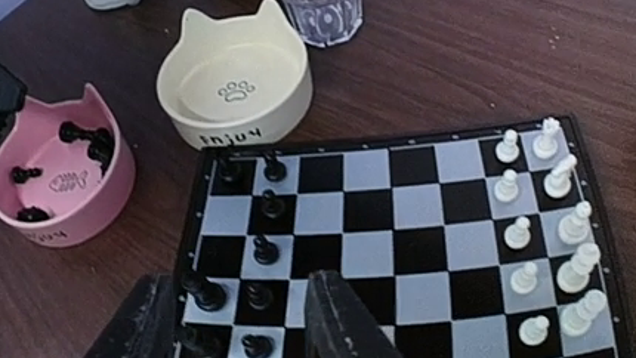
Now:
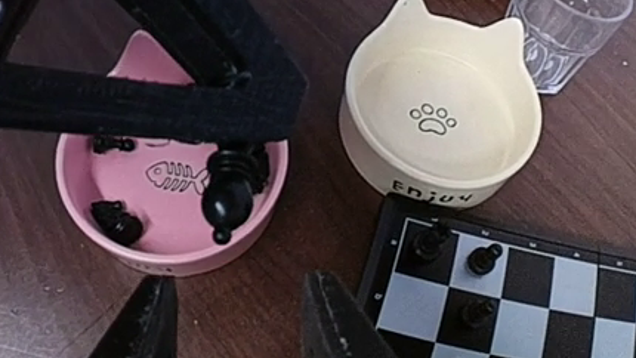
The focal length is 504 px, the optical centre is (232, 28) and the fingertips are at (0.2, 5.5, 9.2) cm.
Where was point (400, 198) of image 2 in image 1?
[211, 149]
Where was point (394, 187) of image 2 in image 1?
[204, 142]
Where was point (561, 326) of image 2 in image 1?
[357, 201]
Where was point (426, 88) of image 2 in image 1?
[230, 71]
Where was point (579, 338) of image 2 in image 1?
[377, 207]
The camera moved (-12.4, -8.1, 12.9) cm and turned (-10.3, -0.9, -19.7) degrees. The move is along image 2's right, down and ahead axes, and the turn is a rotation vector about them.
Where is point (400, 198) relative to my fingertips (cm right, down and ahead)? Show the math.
In image 1: (211, 149)
Lens distortion: too large to triangulate
Depth ≈ 26.3 cm
Right of the camera ≈ 9.5 cm
Down from the camera ≈ 9.6 cm
Offset = (right, down, depth) - fingertips = (9.5, 9.6, 26.3) - (0.2, 5.5, 9.2) = (9.3, 4.1, 17.1) cm
Would closing now pinch that exact spot? no
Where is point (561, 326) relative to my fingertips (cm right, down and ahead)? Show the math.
In image 1: (357, 201)
Lens distortion: too large to triangulate
Depth ≈ 19.7 cm
Right of the camera ≈ 17.7 cm
Down from the camera ≈ 16.0 cm
Offset = (right, down, depth) - fingertips = (17.7, 16.0, 19.7) - (0.2, 5.5, 9.2) = (17.5, 10.5, 10.5) cm
Would closing now pinch that exact spot? no
